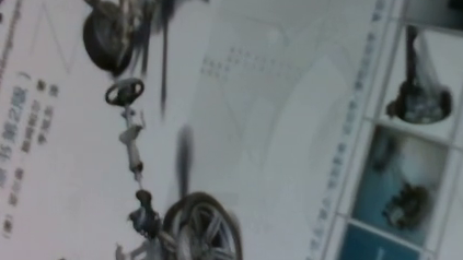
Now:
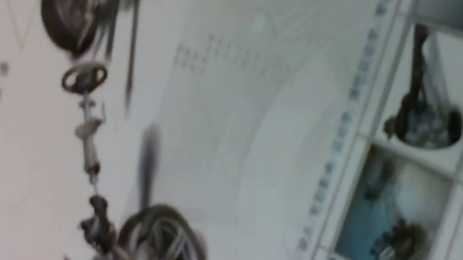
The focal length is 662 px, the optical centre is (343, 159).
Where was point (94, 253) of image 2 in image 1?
[143, 240]
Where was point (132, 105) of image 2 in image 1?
[167, 111]
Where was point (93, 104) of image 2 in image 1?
[133, 113]
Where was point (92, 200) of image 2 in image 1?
[138, 194]
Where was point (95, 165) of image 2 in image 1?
[139, 165]
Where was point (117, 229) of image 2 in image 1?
[161, 217]
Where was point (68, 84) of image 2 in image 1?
[111, 98]
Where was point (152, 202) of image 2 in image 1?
[190, 191]
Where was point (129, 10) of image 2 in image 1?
[159, 32]
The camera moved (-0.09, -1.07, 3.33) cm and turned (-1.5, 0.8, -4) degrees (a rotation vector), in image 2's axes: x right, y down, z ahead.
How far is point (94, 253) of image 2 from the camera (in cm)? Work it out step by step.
Match in image 1: (143, 240)
Lens distortion: small
Corrected for the turn = (143, 240) rotated by (1.5, -0.8, 4) degrees = (129, 208)
Parallax in y = 208 - 253 = -45 px
Pixels from centre = 208 - 159 = 49 px
Depth = (focal length · move down - pixels from centre · move ahead) / parallax = (662 · (-1.07) - 49 · 3.33) / (-45) = (-708.34 - 163.17) / (-45) = -871.51 / (-45) = 19.4 cm
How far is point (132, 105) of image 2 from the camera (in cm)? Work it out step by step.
Match in image 1: (167, 111)
Lens distortion: small
Corrected for the turn = (167, 111) rotated by (1.5, -0.8, 4) degrees = (161, 81)
Parallax in x = 161 - 132 = 29 px
Pixels from centre = 161 - 343 = -182 px
Depth = (focal length · move right - pixels from centre · move ahead) / parallax = (662 · (-0.09) - (-182) · 3.33) / 29 = (-59.58 - (-606.06)) / 29 = 546.48 / 29 = 18.8 cm
